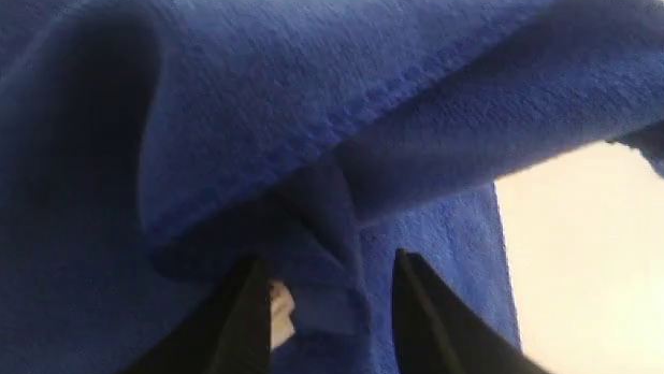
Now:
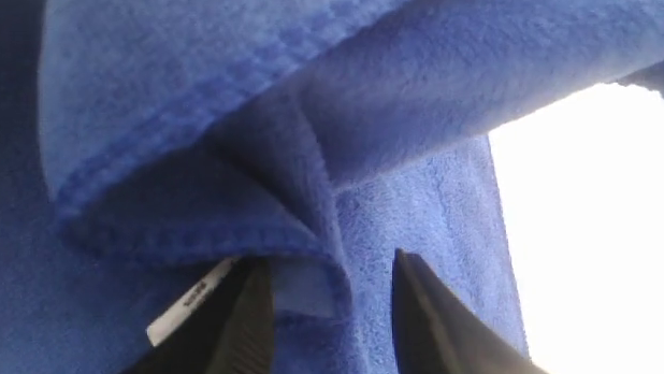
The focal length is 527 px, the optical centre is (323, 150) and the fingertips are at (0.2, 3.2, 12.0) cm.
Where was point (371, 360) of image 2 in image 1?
out of view
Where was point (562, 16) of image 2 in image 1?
[552, 96]
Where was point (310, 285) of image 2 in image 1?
[334, 306]
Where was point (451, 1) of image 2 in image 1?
[462, 83]
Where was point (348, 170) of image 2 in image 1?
[371, 210]
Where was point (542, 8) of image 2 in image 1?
[535, 89]
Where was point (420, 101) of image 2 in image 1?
[434, 158]
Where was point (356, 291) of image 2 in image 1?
[372, 315]
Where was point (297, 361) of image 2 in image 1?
[318, 373]
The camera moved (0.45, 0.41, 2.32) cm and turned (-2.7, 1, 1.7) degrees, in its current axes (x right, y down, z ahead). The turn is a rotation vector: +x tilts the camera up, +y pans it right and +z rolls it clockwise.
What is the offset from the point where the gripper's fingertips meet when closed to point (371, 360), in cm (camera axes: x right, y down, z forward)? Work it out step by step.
Match in image 1: out of view, so can't triangulate
Estimated depth: about 14.4 cm
Right of the camera = (x - centre x) * depth / focal length = (371 - 323) * 14.4 / 527 = 1.3 cm
Down from the camera = (y - centre y) * depth / focal length = (360 - 150) * 14.4 / 527 = 5.7 cm
Offset = (right, down, depth) - fingertips = (1.3, 5.7, 14.4) - (0.2, 3.2, 12.0) = (1.1, 2.5, 2.4) cm
Between the fingers? no
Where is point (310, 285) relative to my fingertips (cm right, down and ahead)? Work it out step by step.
Match in image 1: (334, 306)
Lens distortion: small
Without the rotation = (334, 306) rotated by (2.7, -1, -1.7) degrees = (329, 279)
Disparity in x = 329 - 310 = 19 px
Pixels from centre = 329 - 323 = 6 px
Depth = (focal length * move right - pixels from centre * move ahead) / disparity = (527 * 0.45 - 6 * 2.32) / 19 = (237.15 - 13.92) / 19 = 223.23 / 19 = 11.7 cm
Right of the camera = (x - centre x) * depth / focal length = (310 - 323) * 11.7 / 527 = -0.3 cm
Down from the camera = (y - centre y) * depth / focal length = (285 - 150) * 11.7 / 527 = 3.0 cm
Offset = (right, down, depth) - fingertips = (-0.3, 3.0, 11.7) - (0.2, 3.2, 12.0) = (-0.5, -0.2, -0.3) cm
Between the fingers? yes
